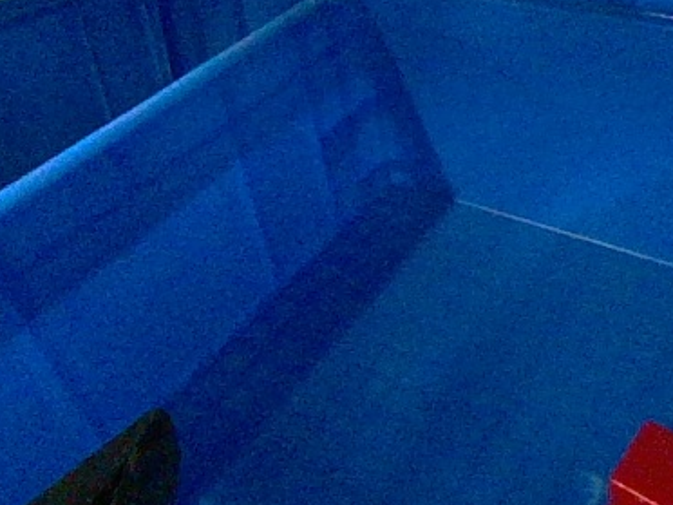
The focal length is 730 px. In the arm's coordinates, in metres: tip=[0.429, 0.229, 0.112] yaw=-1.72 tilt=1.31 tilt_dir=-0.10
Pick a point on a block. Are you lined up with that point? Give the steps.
Block: at (654, 489)
Going straight down, the gripper lands: below the picture
Offset right in the picture ~ 0.046 m
Offset up in the picture ~ 0.076 m
Picture right, in the arm's axes = (cos(yaw), sin(yaw)) = (cos(-1.72), sin(-1.72)) = (-0.149, -0.989)
Picture up, in the arm's axes = (-sin(yaw), cos(yaw)) = (0.989, -0.149)
Move = offset right * picture right + offset up * picture up = 0.046 * (-0.149, -0.989) + 0.076 * (0.989, -0.149) = (0.068, -0.057) m
New position = tip + move = (0.429, 0.229) + (0.068, -0.057) = (0.497, 0.172) m
Length of the move = sqrt(0.068**2 + (-0.057)**2) = 0.089 m
Lined up (within 0.02 m)? 0.089 >= 0.02, so no
